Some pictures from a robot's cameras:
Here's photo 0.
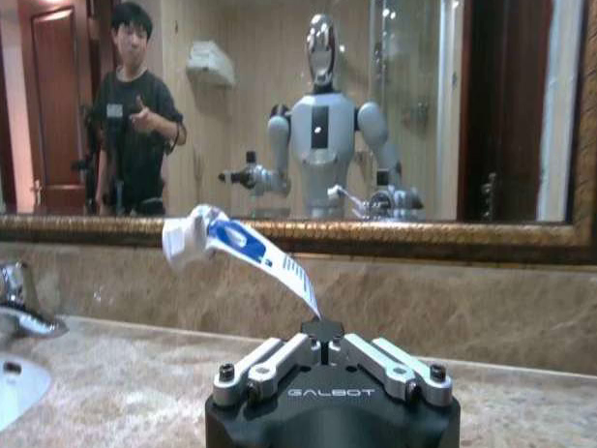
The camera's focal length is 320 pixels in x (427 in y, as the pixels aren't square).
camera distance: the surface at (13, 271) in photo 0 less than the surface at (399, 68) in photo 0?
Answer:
yes
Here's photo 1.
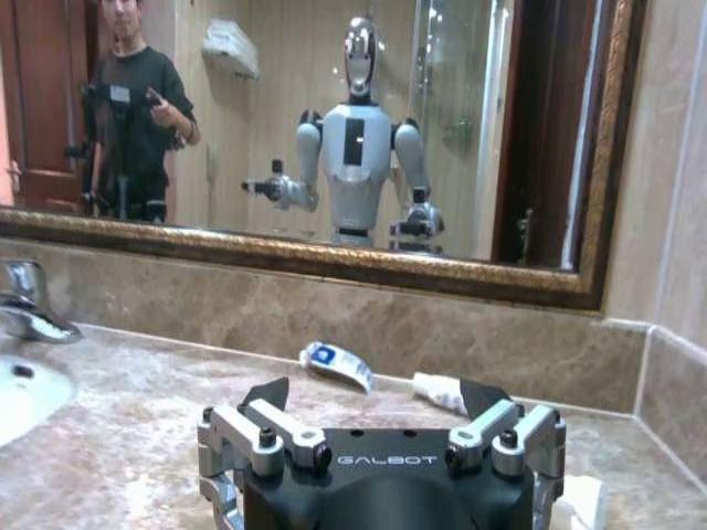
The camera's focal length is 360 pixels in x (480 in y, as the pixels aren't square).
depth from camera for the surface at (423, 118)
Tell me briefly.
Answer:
Somewhere near 2.20 meters.
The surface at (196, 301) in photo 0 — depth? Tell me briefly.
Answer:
Estimated at 0.64 meters.
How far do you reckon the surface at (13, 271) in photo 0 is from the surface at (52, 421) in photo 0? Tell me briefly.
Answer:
Around 0.34 meters.
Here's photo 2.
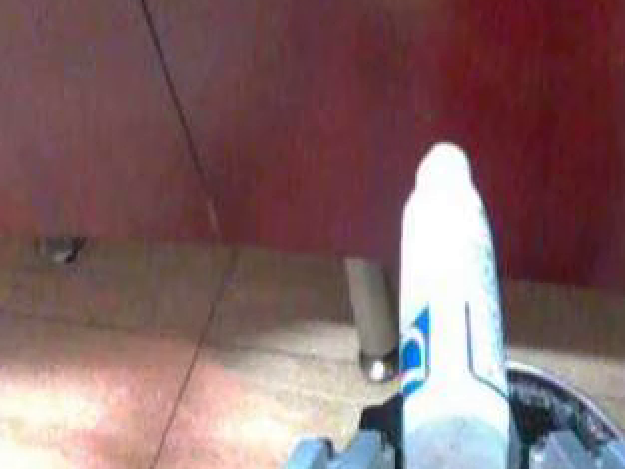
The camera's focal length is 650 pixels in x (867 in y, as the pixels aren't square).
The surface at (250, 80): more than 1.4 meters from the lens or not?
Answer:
no
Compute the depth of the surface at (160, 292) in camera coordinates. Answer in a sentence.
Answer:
It's roughly 0.94 meters from the lens.
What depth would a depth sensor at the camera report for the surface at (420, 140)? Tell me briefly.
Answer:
0.52 meters.
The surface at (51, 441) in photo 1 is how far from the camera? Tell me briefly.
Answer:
Roughly 0.45 meters.
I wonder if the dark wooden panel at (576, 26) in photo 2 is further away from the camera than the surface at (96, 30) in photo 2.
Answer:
no
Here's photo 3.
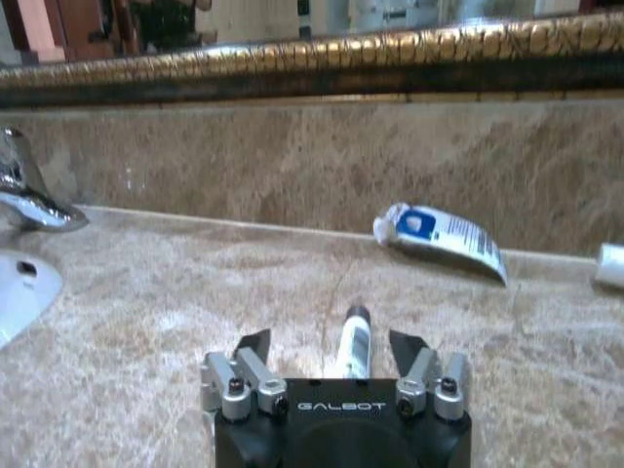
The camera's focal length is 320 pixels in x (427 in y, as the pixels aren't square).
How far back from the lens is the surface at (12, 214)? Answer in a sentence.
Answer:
The camera is 0.47 meters from the surface at (12, 214).
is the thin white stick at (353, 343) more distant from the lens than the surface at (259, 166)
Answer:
no
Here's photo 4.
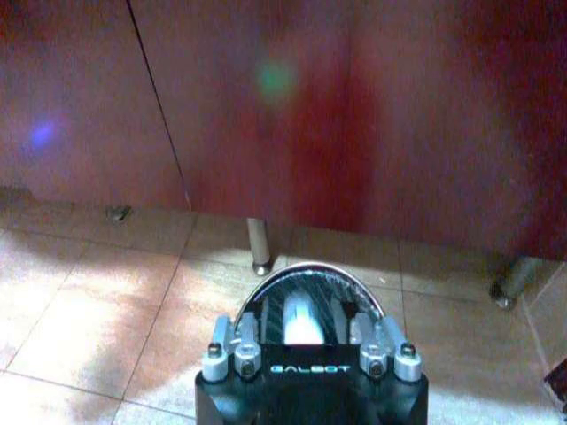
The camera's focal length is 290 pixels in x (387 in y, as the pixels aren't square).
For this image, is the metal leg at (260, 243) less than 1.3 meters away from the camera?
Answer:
yes
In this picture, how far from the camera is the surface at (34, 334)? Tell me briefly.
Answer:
Maybe 0.73 meters.
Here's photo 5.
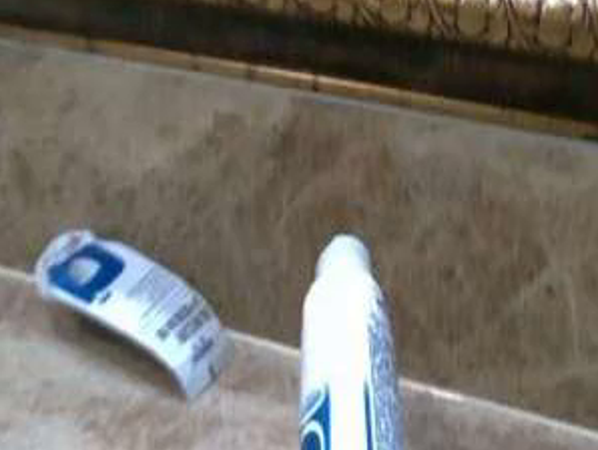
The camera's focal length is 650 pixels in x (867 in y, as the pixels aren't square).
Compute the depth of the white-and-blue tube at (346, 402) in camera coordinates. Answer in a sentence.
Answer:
It's 0.21 meters away.
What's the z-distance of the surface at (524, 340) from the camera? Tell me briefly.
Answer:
Somewhere near 0.36 meters.
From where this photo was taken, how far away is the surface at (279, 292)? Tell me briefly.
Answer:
Around 0.41 meters.
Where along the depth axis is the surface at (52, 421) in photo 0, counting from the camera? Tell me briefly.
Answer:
Around 0.42 meters.
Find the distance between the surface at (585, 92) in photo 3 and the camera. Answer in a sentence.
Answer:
The surface at (585, 92) in photo 3 sits about 0.30 meters away.
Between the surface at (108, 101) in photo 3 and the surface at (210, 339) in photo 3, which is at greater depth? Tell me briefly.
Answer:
Looks like the surface at (108, 101) in photo 3.
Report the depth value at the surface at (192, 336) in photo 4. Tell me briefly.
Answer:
Approximately 0.70 meters.
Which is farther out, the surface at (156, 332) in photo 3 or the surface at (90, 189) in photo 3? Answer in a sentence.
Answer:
The surface at (90, 189) in photo 3 lies farther out.
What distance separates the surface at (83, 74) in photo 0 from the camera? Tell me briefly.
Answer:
Roughly 2.09 meters from the viewpoint.
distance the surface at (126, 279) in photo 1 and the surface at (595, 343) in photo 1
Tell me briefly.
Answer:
Somewhere around 0.91 meters.
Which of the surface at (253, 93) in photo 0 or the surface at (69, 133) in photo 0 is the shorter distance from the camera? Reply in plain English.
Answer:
The surface at (69, 133) in photo 0, by the look of it.
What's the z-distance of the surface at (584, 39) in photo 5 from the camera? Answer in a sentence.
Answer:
Its depth is about 0.31 meters.
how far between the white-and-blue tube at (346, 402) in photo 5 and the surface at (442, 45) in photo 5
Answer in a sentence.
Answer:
I get 0.18 meters.
